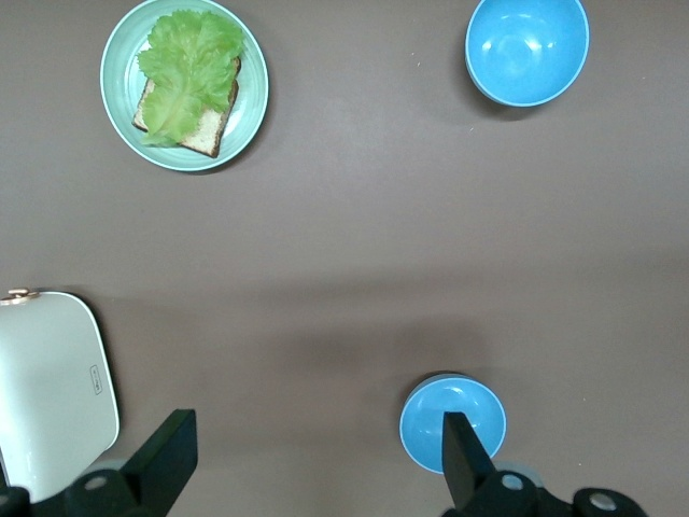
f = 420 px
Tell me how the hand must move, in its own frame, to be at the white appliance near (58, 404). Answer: left by 312 millimetres / down by 120 millimetres / forward by 285 millimetres
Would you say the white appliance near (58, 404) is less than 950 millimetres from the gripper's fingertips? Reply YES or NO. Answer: YES
